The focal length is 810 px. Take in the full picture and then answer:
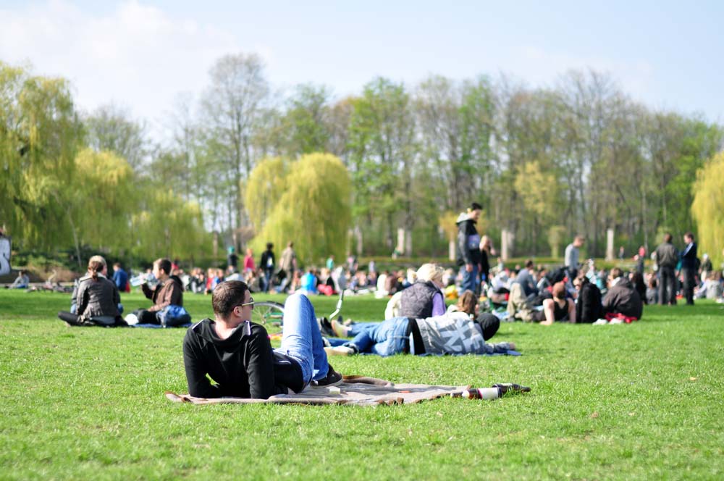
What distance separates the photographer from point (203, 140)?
60.7 metres

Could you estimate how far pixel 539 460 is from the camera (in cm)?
455

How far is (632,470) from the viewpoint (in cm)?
437

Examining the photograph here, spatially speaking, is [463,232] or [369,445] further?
[463,232]

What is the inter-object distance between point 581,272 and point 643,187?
46690 mm

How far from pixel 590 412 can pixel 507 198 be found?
195ft

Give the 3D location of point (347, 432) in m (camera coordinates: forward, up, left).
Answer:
(5.20, -1.24, 0.10)

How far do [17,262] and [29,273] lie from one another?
1.35 meters

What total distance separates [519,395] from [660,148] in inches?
2347

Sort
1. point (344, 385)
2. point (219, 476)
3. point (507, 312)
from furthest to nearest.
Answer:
point (507, 312)
point (344, 385)
point (219, 476)

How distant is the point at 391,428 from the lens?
5336 millimetres

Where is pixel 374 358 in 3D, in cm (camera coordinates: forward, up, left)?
(959, -141, -15)

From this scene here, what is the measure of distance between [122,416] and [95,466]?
1.37 metres

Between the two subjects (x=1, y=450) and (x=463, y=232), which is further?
(x=463, y=232)

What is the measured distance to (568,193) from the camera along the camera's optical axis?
6662cm

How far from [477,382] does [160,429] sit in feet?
11.2

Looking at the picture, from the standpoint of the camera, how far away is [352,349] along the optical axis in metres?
10.1

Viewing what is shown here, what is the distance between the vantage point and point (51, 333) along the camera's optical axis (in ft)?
38.7

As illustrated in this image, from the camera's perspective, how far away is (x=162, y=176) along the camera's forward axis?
62.3 m

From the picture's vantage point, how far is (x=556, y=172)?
63.2 m

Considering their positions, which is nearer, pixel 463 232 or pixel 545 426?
pixel 545 426

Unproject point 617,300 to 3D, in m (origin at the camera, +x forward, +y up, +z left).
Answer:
(16.14, -1.20, -5.11)

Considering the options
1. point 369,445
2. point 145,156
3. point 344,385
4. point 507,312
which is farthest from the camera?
point 145,156
